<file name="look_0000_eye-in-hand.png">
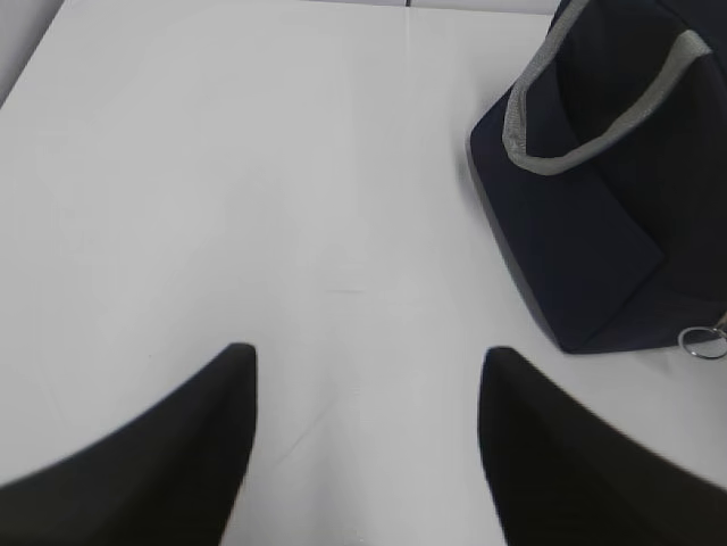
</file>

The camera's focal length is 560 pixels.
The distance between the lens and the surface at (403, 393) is 326 millimetres.
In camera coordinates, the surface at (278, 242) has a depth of 382 millimetres.
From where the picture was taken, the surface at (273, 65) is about 498 millimetres away.
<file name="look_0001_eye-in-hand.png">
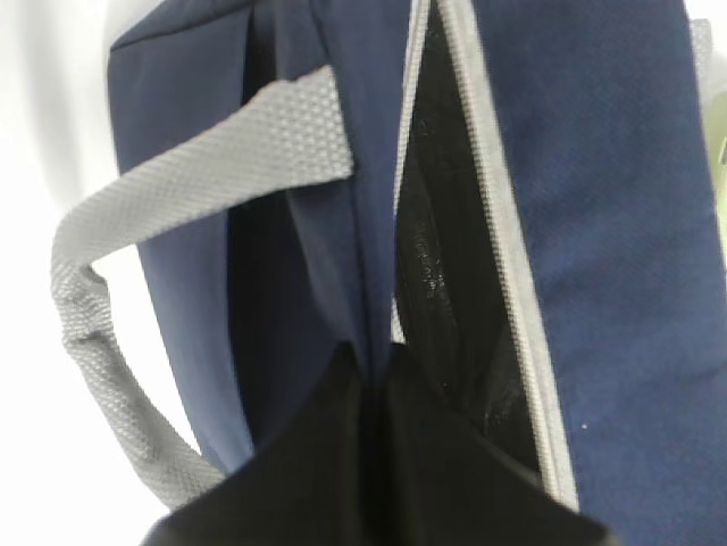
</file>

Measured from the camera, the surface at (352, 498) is 64 millimetres away.
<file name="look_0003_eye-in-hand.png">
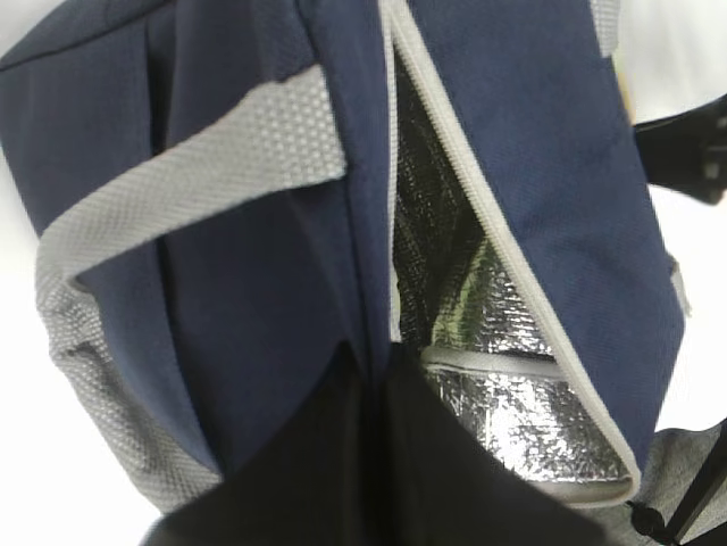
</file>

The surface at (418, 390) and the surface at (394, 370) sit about 8 millimetres from each other.
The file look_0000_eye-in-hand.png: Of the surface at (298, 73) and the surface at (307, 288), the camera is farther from the surface at (298, 73).
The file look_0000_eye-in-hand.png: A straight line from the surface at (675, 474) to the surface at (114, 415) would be 292 millimetres long.
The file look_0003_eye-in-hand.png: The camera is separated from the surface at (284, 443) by 77 millimetres.
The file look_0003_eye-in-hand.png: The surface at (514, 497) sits 65 millimetres from the camera.
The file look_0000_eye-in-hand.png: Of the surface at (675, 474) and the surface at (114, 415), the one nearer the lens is the surface at (675, 474).
